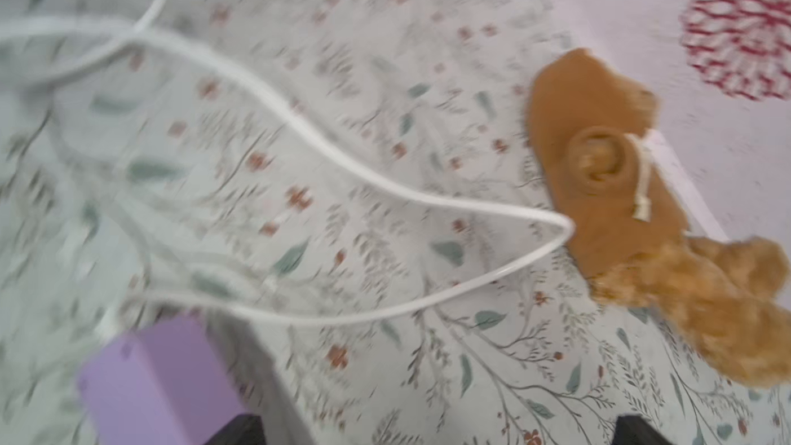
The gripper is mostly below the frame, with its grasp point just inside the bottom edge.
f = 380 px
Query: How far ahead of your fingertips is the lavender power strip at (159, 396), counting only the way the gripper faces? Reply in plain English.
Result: 0.044 m more.
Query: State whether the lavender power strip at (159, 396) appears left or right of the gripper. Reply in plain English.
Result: Left, judging by the image.
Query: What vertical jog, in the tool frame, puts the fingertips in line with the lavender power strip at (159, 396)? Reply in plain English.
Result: Move the gripper 0.038 m down.
